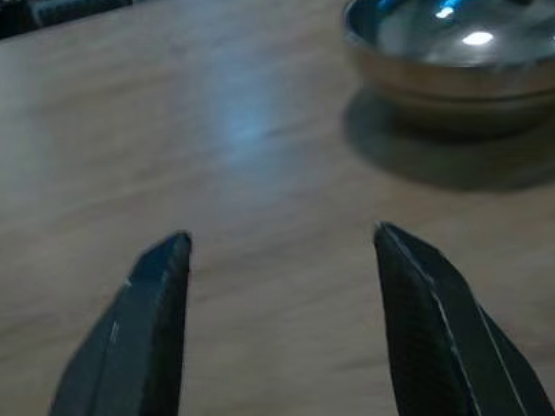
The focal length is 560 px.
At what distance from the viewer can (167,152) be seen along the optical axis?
1.176 feet

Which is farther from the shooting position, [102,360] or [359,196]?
[359,196]

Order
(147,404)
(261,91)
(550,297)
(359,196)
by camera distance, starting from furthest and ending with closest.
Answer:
(261,91), (359,196), (550,297), (147,404)

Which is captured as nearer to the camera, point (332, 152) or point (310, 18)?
point (332, 152)

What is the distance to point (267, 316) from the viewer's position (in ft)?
0.777

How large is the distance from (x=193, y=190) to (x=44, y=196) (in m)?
0.099

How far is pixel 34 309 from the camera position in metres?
0.263

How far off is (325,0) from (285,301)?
1.226 ft

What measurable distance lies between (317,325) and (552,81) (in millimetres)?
160

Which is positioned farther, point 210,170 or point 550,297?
point 210,170

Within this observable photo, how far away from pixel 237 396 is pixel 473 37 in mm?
250

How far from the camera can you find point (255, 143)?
350 mm

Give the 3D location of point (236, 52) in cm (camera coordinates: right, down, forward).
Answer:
(-3.4, -13.0, 46.7)

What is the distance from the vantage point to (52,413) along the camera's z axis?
0.070 metres

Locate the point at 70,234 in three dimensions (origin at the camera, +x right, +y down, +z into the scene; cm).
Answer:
(-11.3, 1.5, 30.6)

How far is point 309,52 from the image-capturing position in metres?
0.440

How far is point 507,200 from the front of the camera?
27.0cm

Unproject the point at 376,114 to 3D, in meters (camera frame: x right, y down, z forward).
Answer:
(0.060, -0.057, 0.348)

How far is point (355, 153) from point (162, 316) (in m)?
0.252

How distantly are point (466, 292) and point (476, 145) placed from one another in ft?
0.785

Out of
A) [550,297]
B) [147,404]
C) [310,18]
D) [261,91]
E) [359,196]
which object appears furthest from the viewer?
[310,18]

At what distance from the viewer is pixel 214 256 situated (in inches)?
10.73

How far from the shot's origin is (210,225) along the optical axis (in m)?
0.292
